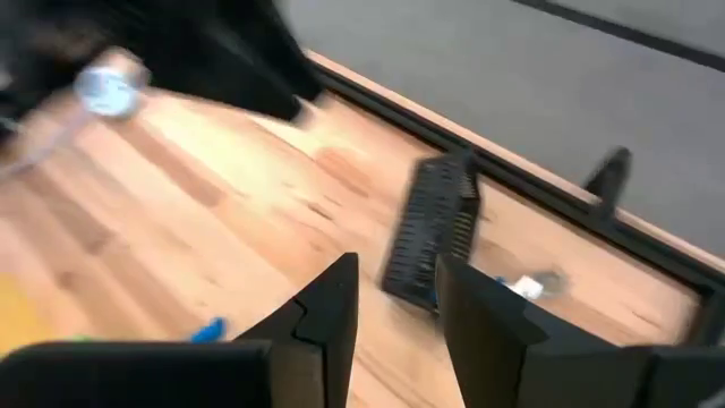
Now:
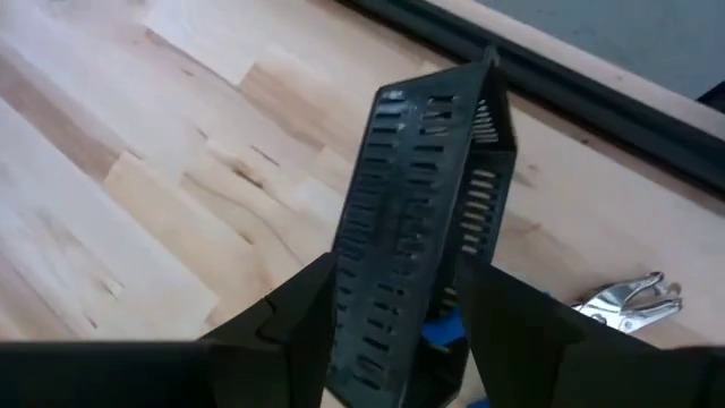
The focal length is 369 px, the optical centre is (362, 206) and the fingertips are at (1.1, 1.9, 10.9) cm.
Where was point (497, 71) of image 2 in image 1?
[474, 161]
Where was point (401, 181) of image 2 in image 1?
[428, 213]
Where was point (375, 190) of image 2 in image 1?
[416, 216]
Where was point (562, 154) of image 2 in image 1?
[508, 207]
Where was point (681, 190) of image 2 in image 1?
[570, 228]
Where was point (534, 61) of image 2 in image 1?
[491, 157]
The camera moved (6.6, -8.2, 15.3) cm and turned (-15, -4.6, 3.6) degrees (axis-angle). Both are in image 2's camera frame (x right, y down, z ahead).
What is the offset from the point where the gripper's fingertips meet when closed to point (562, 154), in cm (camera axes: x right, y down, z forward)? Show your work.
In image 1: (508, 207)
Lens distortion: small
Corrected for the turn = (508, 207) rotated by (15, 4.6, -3.6) degrees = (547, 95)
Disparity in y = 95 − 154 = -59 px
Pixels from centre = 95 − 206 = -111 px
Depth = (focal length × move down − pixels from centre × move ahead) / disparity = (369 × (-8.2) − (-111) × 15.3) / (-59) = (-3025.8 − (-1698.3)) / (-59) = -1327.5 / (-59) = 22.5 cm
Right of the camera = (x − centre x) × depth / focal length = (562 − 362) × 22.5 / 369 = 12.2 cm
Down from the camera = (y − centre y) × depth / focal length = (154 − 206) × 22.5 / 369 = -3.2 cm
Offset = (right, down, depth) − fingertips = (12.2, -3.2, 22.5) − (1.1, 1.9, 10.9) = (11.1, -5.1, 11.6) cm
Between the fingers? no
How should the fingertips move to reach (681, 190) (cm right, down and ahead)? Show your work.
In image 1: (570, 228)
Lens distortion: small
Corrected for the turn = (570, 228) rotated by (15, 4.6, -3.6) degrees = (615, 114)
Disparity in y = 114 − 190 = -76 px
Pixels from centre = 114 − 206 = -92 px
Depth = (focal length × move down − pixels from centre × move ahead) / disparity = (369 × (-8.2) − (-92) × 15.3) / (-76) = (-3025.8 − (-1407.6)) / (-76) = -1618.2 / (-76) = 21.3 cm
Right of the camera ≈ 18.6 cm
Down from the camera ≈ -0.9 cm
Offset = (right, down, depth) − fingertips = (18.6, -0.9, 21.3) − (1.1, 1.9, 10.9) = (17.5, -2.8, 10.4) cm
Between the fingers? no
